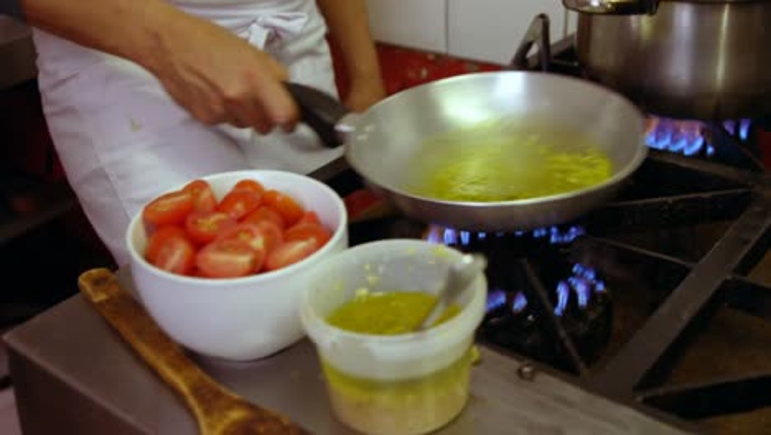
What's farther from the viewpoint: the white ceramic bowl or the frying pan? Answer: the frying pan
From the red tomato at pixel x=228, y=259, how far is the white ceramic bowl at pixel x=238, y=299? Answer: 31 millimeters
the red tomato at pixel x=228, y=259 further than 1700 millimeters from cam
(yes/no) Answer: no
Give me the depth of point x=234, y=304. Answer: 959 millimeters
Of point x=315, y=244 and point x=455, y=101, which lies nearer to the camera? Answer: point x=315, y=244
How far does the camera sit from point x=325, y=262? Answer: 974 millimeters
